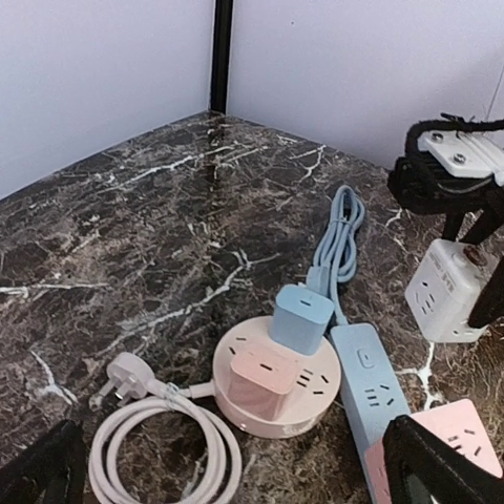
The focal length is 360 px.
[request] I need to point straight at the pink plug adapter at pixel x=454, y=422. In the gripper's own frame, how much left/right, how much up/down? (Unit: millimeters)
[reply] 129 mm to the right, 74 mm down
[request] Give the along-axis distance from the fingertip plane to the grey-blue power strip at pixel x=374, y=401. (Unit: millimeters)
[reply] 115 mm
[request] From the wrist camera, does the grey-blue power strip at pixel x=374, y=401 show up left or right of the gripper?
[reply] right
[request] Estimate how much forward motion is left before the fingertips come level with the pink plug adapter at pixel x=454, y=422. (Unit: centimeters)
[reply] 5 cm
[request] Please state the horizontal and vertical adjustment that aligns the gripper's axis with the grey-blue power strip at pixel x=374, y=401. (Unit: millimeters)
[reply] 105 mm to the right, 115 mm down
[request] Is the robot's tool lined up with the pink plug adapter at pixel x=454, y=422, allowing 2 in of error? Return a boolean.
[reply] false
